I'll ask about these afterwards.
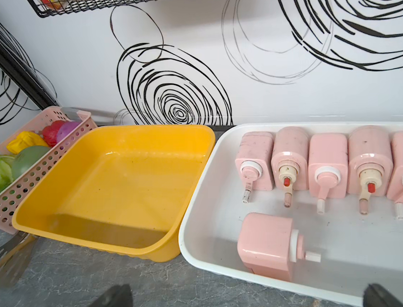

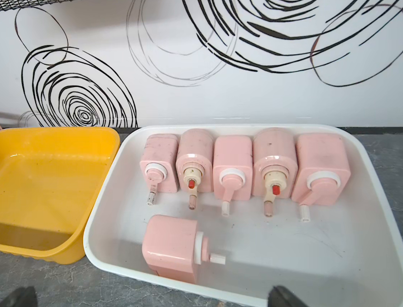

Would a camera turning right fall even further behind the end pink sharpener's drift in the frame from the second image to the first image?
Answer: no
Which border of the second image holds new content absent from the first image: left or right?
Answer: right
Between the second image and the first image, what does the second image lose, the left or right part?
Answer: left
